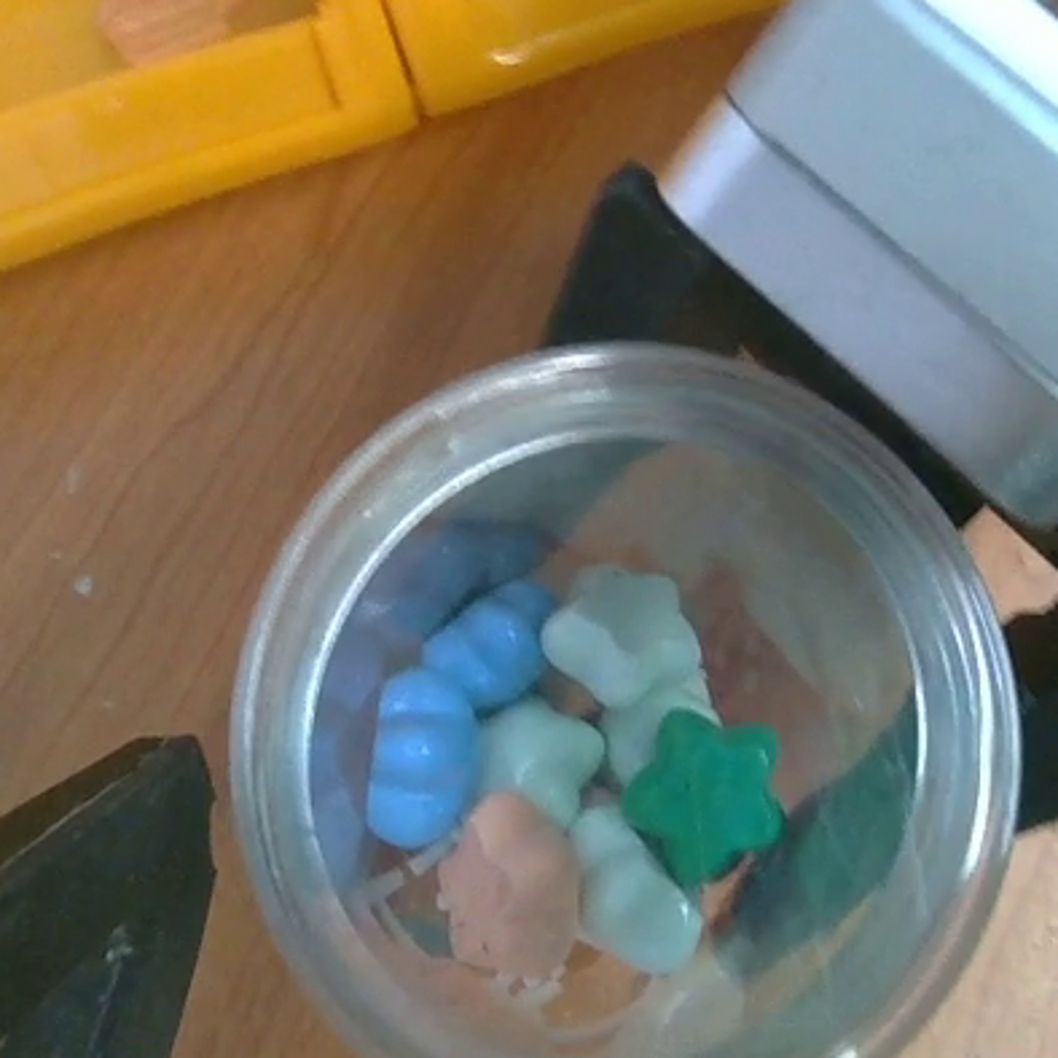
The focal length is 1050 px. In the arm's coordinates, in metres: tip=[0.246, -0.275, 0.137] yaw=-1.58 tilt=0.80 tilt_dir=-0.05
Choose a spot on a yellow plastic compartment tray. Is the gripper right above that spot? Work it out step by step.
Yellow plastic compartment tray: pixel (124, 154)
Going straight down, the gripper lands at: (635, 816)
Offset right in the picture ≈ -0.106 m
Offset up in the picture ≈ 0.128 m
Picture right, in the arm's axes = (cos(yaw), sin(yaw)) = (cos(-1.58), sin(-1.58)) = (-0.009, -1.000)
Picture up, in the arm's axes = (-sin(yaw), cos(yaw)) = (1.000, -0.009)
Move = offset right × picture right + offset up × picture up = -0.106 × (-0.009, -1.000) + 0.128 × (1.000, -0.009) = (0.129, 0.105) m
Goal = tip + move = (0.246, -0.275) + (0.129, 0.105) = (0.375, -0.170) m
Length of the move = √(0.129² + 0.105²) = 0.166 m
Lined up (within 0.02 m)? 0.166 ≥ 0.02, so no
